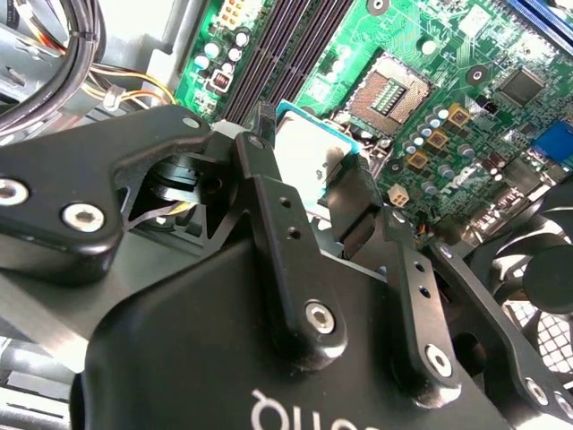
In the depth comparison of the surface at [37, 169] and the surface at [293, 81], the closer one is the surface at [37, 169].
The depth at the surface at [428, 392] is 0.068 m.
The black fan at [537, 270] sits 0.189 m from the camera.
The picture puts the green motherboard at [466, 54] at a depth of 0.204 m.
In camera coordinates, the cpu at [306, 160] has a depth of 0.155 m.
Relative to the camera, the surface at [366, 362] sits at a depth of 0.072 m.
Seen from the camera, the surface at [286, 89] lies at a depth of 0.218 m.
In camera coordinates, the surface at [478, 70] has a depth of 0.209 m.
